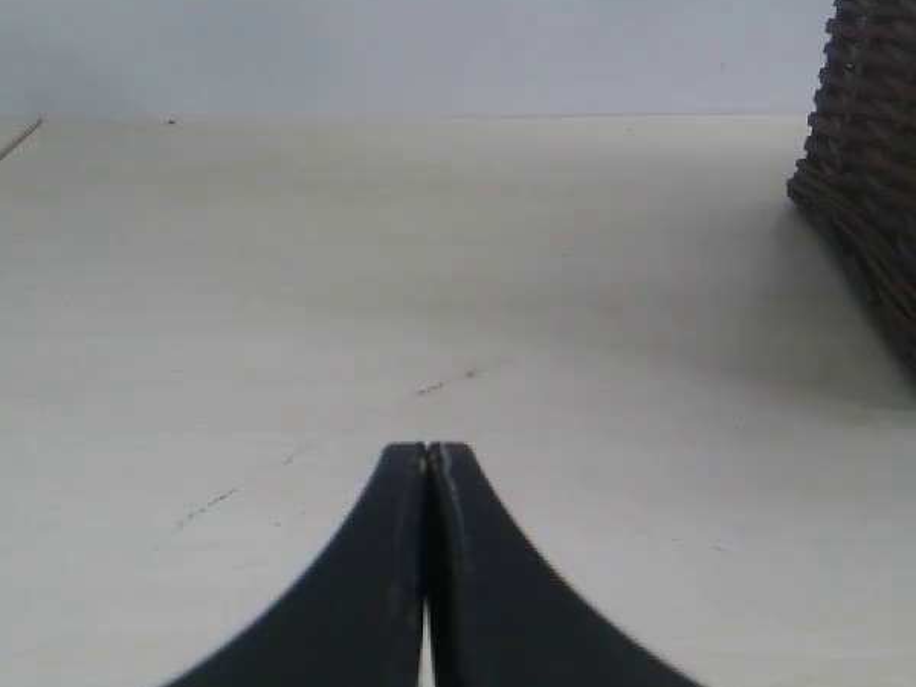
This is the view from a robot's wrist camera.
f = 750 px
**Is the dark wicker basket at 870,147 inside 39in of the manipulator's finger tips?**
yes

